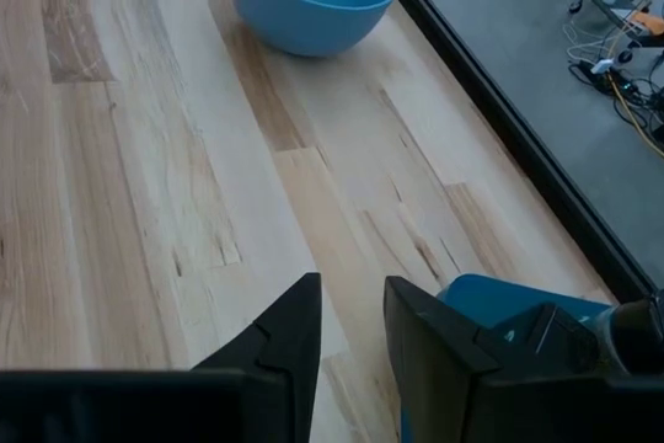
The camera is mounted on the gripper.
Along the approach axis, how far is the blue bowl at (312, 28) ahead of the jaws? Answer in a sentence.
Along the tool axis, the blue bowl sits beyond the tool tip by 245mm.
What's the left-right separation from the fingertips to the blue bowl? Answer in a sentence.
The left-right offset of the blue bowl with respect to the end effector is 15mm left.
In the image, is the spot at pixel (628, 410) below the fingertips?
Yes.
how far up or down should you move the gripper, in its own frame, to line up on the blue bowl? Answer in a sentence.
The TCP, moving up or down in the tool frame to center on the blue bowl, needs to go 89mm up.
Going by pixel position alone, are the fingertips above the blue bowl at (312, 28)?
No.
